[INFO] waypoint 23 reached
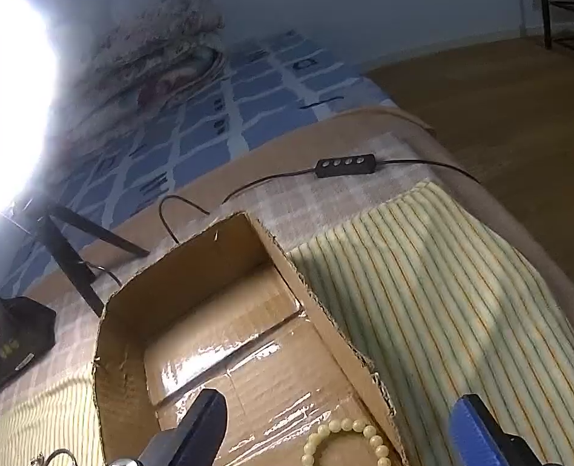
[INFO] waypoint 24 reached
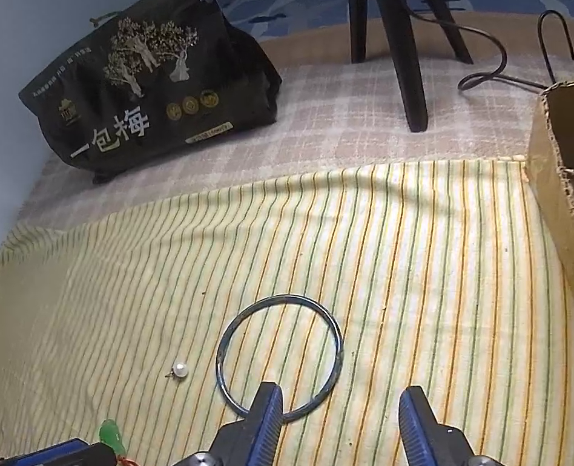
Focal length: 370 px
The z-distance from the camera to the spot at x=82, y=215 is 14.2 in.
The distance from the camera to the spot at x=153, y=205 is 11.9 in.
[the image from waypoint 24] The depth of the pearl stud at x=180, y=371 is 8.0 in.
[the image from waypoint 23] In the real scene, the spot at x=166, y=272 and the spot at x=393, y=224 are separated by 8.1 in, point to point.
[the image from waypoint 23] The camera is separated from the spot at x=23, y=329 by 15.8 in.
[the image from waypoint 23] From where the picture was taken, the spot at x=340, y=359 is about 9.2 in away.
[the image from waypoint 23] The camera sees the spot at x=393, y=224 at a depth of 12.6 in.
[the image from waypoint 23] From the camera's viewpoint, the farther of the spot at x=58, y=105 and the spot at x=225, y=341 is the spot at x=58, y=105.
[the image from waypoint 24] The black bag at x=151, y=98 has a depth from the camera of 11.9 in.
